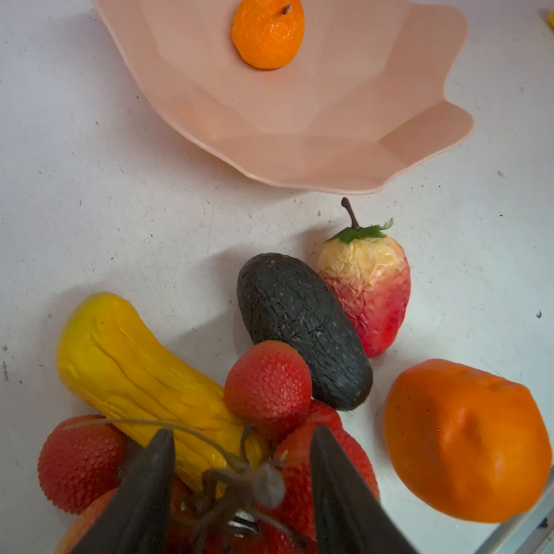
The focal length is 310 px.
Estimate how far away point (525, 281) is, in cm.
25.8
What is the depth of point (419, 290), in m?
0.233
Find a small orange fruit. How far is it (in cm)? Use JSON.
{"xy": [269, 21], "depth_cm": 22.2}
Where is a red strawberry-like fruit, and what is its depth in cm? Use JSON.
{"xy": [269, 377], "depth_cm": 13.2}
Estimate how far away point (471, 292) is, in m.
0.242
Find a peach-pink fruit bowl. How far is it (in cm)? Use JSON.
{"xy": [328, 123], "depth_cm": 24.8}
